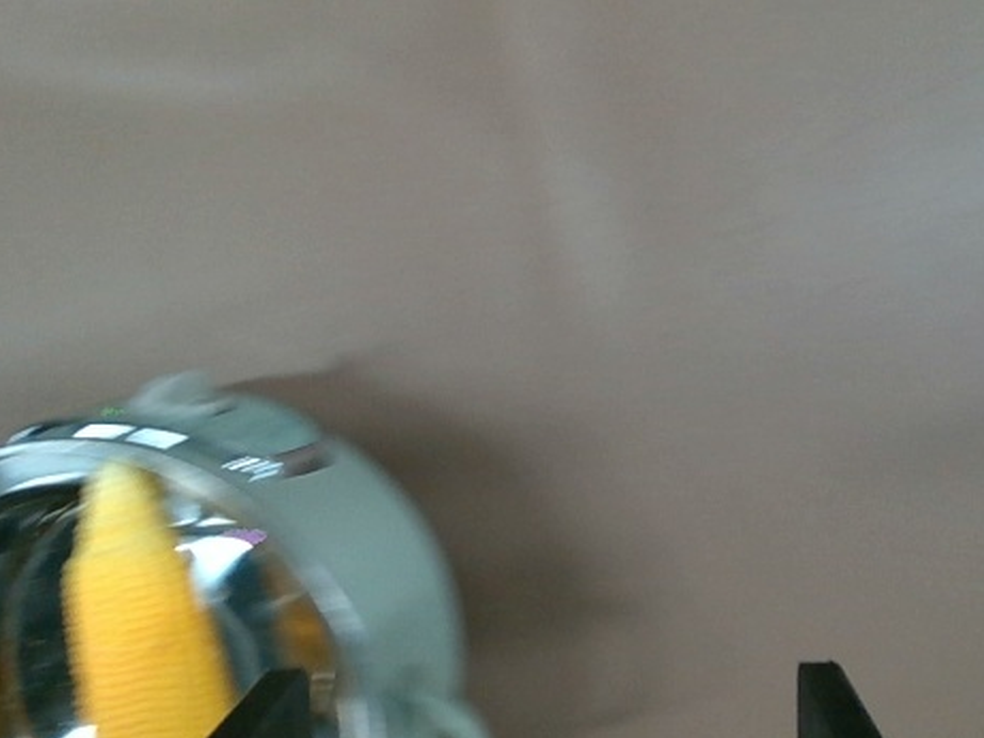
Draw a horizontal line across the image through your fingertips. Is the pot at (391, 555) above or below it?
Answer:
Above.
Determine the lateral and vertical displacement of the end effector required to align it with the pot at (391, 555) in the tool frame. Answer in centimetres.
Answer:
8.8 centimetres to the left, 4.6 centimetres down.
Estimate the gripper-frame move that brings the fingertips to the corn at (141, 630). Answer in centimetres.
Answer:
15.3 centimetres to the left, 4.3 centimetres down, 12.0 centimetres forward.
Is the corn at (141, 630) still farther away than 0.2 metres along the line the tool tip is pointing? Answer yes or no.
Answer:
No.
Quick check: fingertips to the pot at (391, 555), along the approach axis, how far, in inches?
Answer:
8.3 inches.
